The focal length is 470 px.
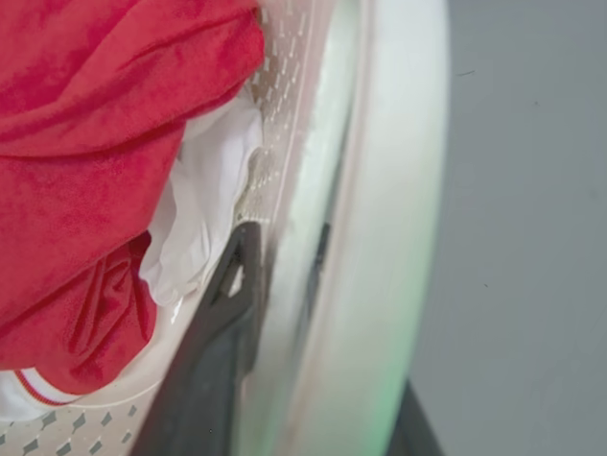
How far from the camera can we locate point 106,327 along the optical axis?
0.207 meters

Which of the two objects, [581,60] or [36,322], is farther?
[581,60]

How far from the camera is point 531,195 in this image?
44.7cm

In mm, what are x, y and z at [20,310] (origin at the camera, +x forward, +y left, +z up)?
(178, 111, -32)

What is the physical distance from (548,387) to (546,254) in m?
0.114

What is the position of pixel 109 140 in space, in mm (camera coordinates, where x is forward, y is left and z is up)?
(180, 76, 34)

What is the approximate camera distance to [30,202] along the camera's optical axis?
0.179 metres

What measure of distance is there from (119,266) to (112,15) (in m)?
0.107

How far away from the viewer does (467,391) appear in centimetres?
40.5

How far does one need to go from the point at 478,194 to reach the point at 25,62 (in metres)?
0.383

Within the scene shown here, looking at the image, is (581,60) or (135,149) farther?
(581,60)

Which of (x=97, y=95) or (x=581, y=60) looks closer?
(x=97, y=95)

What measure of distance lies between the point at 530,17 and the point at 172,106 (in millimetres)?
432

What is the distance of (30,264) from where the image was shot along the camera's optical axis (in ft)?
0.583

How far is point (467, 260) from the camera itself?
430 mm

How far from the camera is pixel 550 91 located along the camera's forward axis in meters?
0.465

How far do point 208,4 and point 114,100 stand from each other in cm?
5.6

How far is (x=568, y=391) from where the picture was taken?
414mm

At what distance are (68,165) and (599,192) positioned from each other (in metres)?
0.461

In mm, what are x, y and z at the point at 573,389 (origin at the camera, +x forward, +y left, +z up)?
(415, -230, -137)

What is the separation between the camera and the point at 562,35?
47.5 centimetres
